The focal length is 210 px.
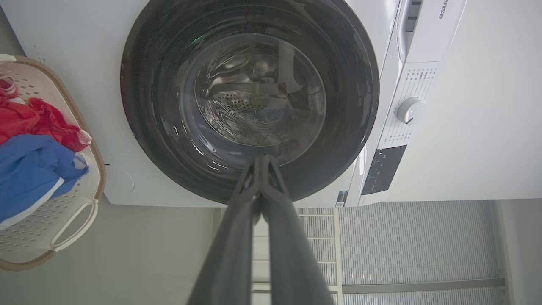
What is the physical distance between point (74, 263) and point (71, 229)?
259mm

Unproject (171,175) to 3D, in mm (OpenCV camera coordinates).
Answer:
(-228, 66, 484)

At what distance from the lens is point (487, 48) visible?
0.391m

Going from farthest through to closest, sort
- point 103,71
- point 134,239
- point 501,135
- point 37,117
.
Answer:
point 134,239, point 501,135, point 103,71, point 37,117

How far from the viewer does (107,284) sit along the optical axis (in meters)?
0.631

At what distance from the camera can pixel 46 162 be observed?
1.146ft

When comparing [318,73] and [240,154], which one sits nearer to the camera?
[318,73]

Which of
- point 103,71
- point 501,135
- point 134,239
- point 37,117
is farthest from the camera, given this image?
point 134,239

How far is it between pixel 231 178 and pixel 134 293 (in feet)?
2.212

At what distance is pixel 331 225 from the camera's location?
190.3cm

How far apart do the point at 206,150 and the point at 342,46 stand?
1.176 ft

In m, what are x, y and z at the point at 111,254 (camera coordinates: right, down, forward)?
(-0.511, 0.348, 0.654)

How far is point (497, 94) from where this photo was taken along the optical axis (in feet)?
1.470

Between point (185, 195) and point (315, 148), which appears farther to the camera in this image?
point (185, 195)

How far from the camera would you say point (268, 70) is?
42.2cm

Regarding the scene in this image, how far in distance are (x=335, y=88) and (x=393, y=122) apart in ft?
0.570

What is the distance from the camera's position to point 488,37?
0.379 meters

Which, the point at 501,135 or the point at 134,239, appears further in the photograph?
the point at 134,239

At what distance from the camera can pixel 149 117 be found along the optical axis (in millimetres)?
413

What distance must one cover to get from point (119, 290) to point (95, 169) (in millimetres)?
516

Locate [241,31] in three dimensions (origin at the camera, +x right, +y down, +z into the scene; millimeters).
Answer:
(-50, -204, 365)

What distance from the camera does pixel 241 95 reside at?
0.460 meters

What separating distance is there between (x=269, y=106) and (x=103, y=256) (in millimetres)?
685
